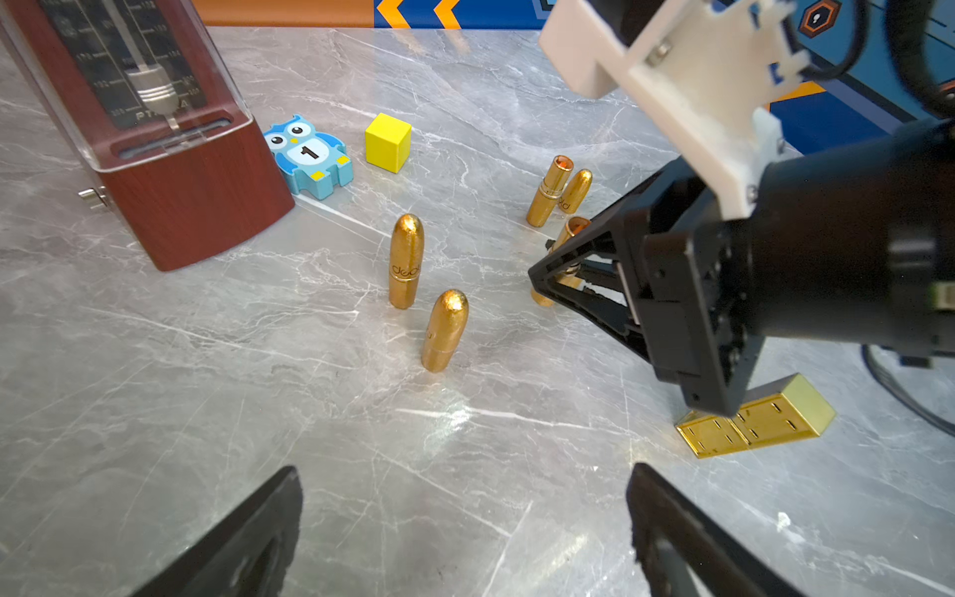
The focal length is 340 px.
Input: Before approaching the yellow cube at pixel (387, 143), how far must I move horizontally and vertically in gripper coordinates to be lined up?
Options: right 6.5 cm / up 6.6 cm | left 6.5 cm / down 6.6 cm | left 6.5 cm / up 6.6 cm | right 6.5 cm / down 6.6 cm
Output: left 6.5 cm / up 6.6 cm
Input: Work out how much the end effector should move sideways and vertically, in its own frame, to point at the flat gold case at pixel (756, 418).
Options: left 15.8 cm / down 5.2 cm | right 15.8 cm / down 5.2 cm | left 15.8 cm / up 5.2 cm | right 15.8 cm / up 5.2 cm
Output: right 15.8 cm / down 5.2 cm
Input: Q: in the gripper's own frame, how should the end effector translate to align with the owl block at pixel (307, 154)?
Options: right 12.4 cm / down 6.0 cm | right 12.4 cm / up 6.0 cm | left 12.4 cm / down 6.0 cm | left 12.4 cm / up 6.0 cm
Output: left 12.4 cm / up 6.0 cm
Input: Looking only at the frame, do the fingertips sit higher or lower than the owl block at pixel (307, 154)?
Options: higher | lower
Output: lower
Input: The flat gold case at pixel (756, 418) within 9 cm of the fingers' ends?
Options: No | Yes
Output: No
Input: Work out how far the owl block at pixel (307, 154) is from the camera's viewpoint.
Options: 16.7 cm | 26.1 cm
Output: 26.1 cm
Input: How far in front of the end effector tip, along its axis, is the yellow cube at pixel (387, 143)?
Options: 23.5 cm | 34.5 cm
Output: 23.5 cm
